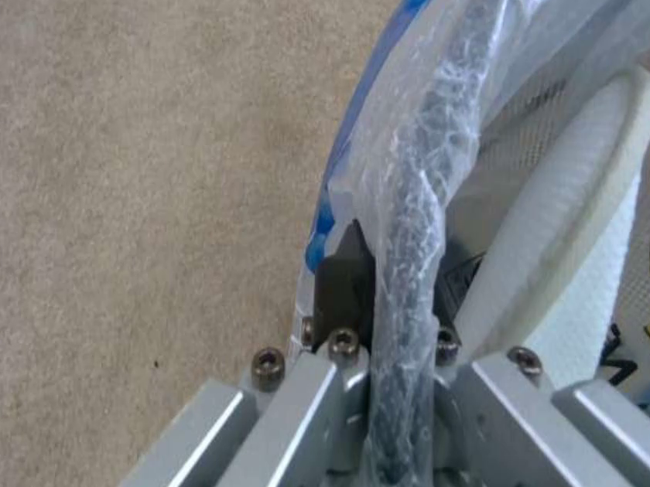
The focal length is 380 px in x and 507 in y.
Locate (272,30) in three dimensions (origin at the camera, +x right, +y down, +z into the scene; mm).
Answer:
(-61, -188, 446)

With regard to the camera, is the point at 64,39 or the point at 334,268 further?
the point at 64,39

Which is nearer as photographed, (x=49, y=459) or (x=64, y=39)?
(x=49, y=459)

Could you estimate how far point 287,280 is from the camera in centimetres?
36.9

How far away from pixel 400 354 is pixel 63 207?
37.4 centimetres

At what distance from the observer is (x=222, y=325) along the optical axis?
1.144 feet

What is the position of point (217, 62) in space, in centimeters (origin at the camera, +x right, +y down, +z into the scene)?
(-11.9, -15.1, 41.9)

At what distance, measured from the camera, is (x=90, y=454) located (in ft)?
1.01

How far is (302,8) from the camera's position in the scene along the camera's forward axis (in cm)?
46.7

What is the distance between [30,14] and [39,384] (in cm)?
29.5

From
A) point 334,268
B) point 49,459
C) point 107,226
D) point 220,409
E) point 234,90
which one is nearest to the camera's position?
point 220,409

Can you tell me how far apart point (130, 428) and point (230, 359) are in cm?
9.2

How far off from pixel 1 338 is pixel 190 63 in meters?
0.26

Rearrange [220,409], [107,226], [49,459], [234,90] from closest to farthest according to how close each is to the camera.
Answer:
[220,409], [49,459], [107,226], [234,90]

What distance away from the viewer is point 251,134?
15.90 inches

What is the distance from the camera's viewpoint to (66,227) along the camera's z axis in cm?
35.2

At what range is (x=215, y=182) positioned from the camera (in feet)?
1.26

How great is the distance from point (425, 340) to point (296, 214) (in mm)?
300

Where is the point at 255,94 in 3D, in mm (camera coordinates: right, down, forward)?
(-76, -123, 418)

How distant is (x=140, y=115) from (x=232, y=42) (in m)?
0.12

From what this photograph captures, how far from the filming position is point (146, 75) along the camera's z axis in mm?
403

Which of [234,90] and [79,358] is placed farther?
[234,90]

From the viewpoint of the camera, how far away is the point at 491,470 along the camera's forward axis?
0.09 meters
